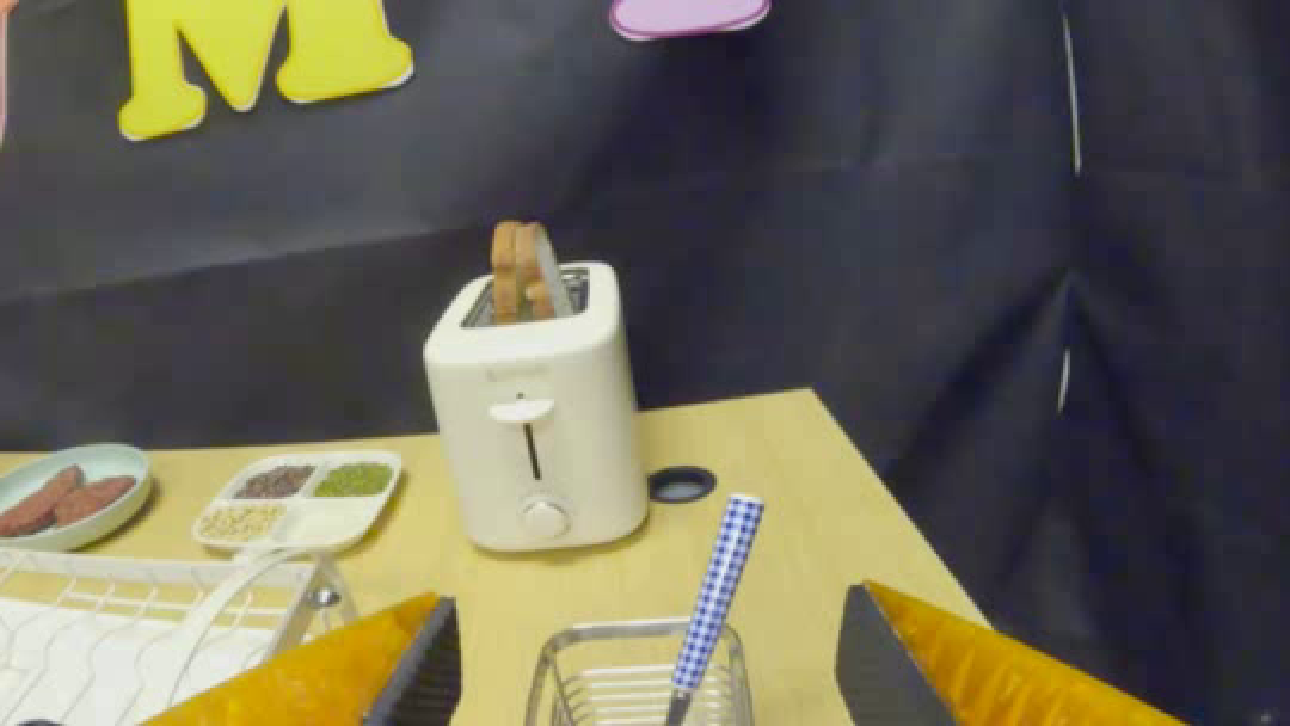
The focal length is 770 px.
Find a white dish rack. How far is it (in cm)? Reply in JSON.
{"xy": [125, 641], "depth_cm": 34.3}
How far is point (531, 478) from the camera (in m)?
0.462
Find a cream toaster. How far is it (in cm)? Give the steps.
Position in the image: (529, 378)
Edge pixels: (438, 424), (634, 396)
Span in pixels = √((634 − 438)² + (424 − 396)²) = 198 px
Actual span ≈ 12.3 cm
Depth = focal length × actual span / span in pixels = 770 × 12.3 / 198 = 47.8 cm
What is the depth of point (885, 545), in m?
0.447
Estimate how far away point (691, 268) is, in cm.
82.5
